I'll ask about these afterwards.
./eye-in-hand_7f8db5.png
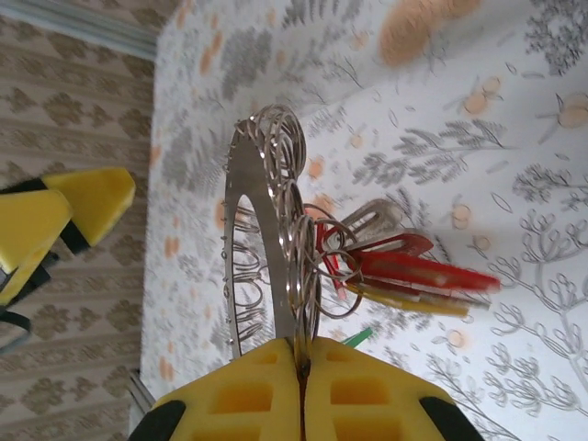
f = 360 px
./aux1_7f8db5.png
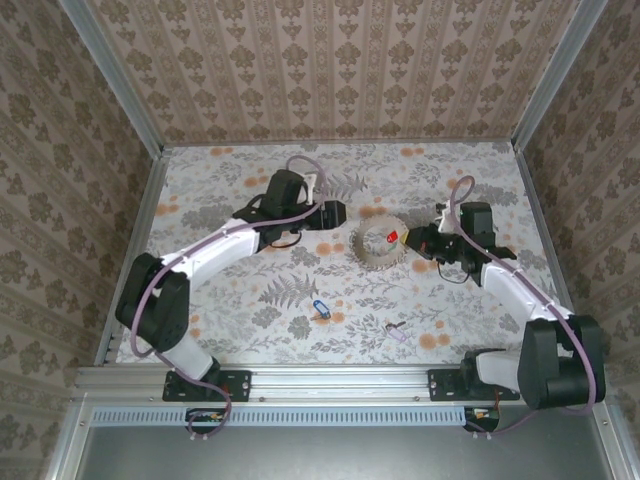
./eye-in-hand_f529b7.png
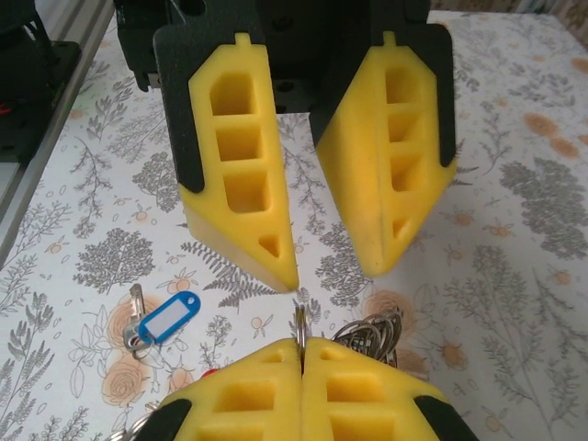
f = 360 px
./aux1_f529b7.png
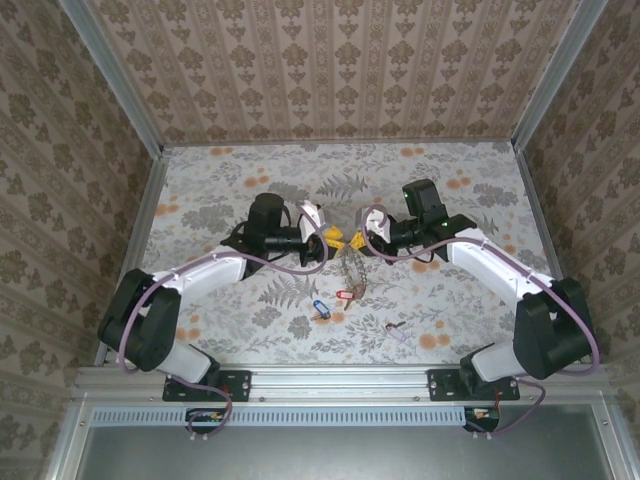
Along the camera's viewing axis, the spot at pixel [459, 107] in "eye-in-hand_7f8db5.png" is 202 millimetres out.
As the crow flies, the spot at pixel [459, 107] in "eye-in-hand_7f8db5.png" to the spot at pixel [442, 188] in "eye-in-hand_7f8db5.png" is 46 millimetres.
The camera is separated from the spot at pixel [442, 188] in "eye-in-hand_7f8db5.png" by 208 millimetres.
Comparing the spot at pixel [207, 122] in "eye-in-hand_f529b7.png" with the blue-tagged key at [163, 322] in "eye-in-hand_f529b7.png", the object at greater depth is the blue-tagged key at [163, 322] in "eye-in-hand_f529b7.png".
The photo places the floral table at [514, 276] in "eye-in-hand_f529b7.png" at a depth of 311 millimetres.
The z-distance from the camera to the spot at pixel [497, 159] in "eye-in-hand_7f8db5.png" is 184 millimetres.
